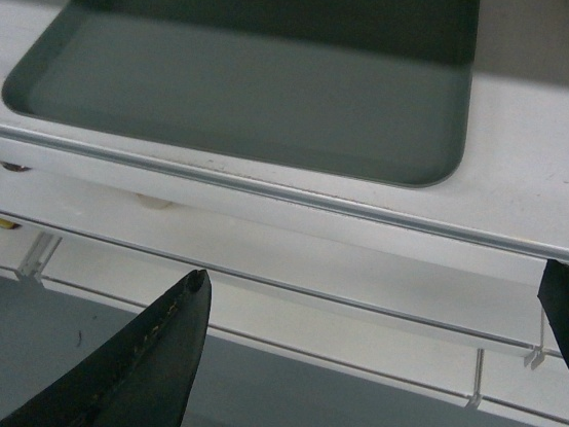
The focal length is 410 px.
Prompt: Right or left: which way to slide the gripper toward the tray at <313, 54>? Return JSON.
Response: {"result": "left"}

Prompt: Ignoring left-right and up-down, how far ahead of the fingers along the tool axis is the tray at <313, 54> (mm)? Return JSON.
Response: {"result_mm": 266}

